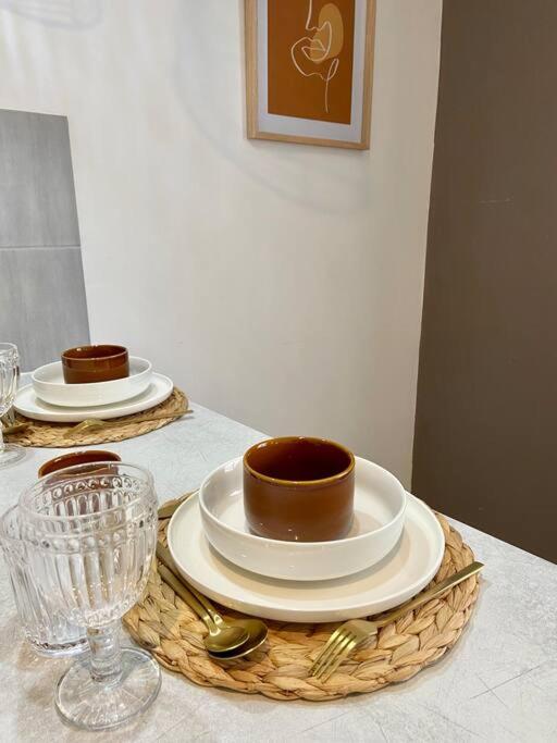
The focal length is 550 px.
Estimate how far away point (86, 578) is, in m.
0.384
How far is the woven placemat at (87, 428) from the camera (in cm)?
87.0
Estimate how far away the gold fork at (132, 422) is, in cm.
88.8
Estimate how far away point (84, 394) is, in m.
0.927
